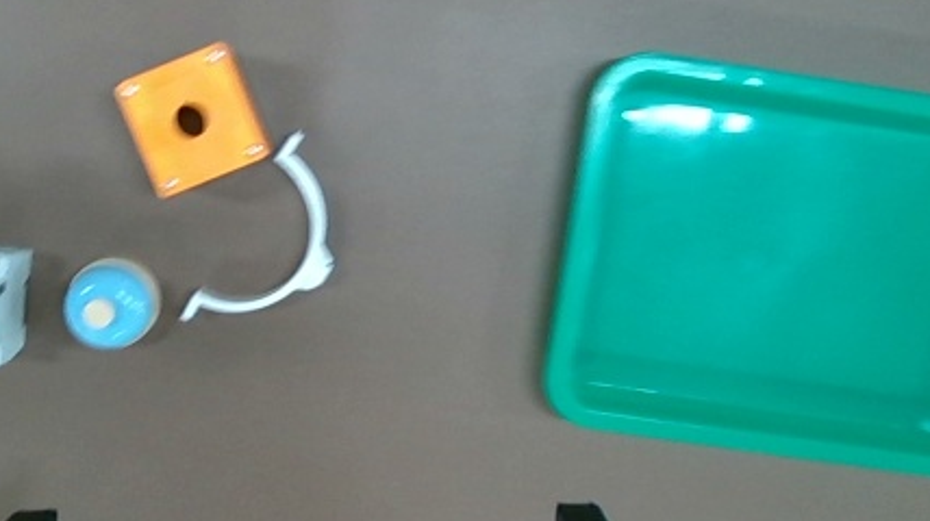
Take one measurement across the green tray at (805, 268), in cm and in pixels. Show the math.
True size ≈ 26.3 cm
Opposite edges: (775, 452), (833, 81)
Size in pixels = √((833 − 775)² + (452 − 81)²) = 376 px
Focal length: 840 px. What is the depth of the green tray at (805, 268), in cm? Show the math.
Distance from the camera = focal length × true size / size in pixels = 840 × 26.3 / 376 = 58.8 cm
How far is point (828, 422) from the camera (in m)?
0.608
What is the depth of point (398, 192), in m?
0.598
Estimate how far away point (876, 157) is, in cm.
59.5
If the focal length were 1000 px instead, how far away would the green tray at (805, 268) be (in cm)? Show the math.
Distance from the camera = focal length × true size / size in pixels = 1000 × 26.3 / 376 = 69.9 cm
